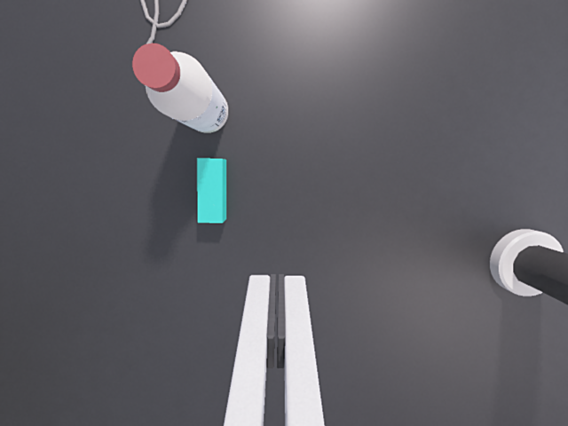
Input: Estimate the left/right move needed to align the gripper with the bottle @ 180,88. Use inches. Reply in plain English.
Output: Lining my fingers up with the bottle @ 180,88 takes a sideways move of 3.1 in left.
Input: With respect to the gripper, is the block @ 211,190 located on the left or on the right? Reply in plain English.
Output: To center on the block @ 211,190, the arm must translate left.
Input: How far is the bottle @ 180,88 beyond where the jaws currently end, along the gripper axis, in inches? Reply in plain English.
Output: For the fingertips to be even with the bottle @ 180,88, the arm must advance 6.3 in.
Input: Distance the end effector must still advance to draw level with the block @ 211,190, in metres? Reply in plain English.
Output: The approach depth from the fingertips to the block @ 211,190 is about 0.253 m.
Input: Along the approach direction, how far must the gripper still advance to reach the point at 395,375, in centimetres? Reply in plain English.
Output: The remaining forward travel before the fingers are even with the point at 395,375 is 22.9 cm.
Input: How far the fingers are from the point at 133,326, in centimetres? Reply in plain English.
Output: The distance separating the point at 133,326 from the fingertips is 38.9 cm.
